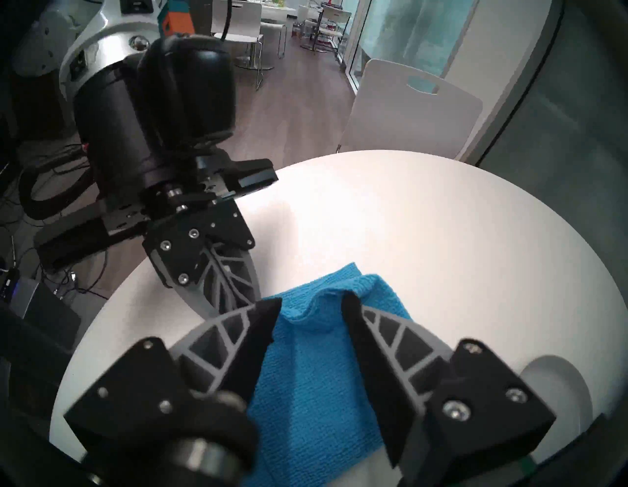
The depth of the spot at pixel (x=288, y=162) exceeds that of the spot at pixel (x=163, y=51) by 158.4 centimeters.
Looking through the camera, the spot at pixel (x=332, y=435) is about 12.1 centimeters away.
The distance separating the spot at pixel (x=288, y=162) and the spot at pixel (x=346, y=103) is roughly 151.0 centimeters.
From where the picture was taken, the spot at pixel (x=271, y=367) is about 14.3 centimeters away.
Of the spot at pixel (x=346, y=103) and the spot at pixel (x=130, y=53), the one nearer the lens is the spot at pixel (x=130, y=53).
The spot at pixel (x=418, y=37) appears at a camera distance of 157.1 centimeters.
